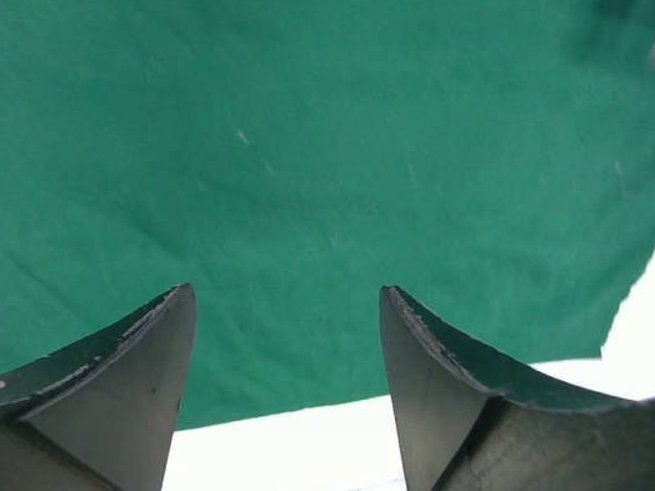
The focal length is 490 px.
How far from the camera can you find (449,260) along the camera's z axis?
389 millimetres

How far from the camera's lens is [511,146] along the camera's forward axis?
14.06 inches

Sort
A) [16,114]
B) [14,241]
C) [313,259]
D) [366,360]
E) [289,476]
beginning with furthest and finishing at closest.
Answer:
[289,476], [366,360], [313,259], [14,241], [16,114]

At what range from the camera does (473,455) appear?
0.069m

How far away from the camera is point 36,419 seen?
60mm

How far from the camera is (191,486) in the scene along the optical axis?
0.407 m

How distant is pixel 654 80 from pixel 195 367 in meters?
0.407

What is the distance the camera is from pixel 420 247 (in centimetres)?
36.9

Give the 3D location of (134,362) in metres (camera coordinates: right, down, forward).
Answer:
(-0.038, 0.023, 0.095)

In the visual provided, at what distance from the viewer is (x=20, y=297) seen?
0.259 metres

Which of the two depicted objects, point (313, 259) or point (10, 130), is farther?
point (313, 259)

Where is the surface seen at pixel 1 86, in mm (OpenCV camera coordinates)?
(-144, -70, 208)

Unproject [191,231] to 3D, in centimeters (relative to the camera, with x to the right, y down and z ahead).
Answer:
(-7.9, -0.8, 28.4)

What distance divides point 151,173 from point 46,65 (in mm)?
70

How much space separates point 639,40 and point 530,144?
0.346ft

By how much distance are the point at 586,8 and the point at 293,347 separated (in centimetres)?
30.6

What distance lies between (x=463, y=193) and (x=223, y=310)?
18.8 cm

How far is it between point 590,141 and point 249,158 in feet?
0.907

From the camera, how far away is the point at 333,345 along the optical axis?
0.384 m

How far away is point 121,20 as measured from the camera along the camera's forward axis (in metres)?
0.216

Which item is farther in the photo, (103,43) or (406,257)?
(406,257)

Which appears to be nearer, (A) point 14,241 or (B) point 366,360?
(A) point 14,241

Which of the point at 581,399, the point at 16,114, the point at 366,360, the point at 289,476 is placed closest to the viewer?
the point at 581,399
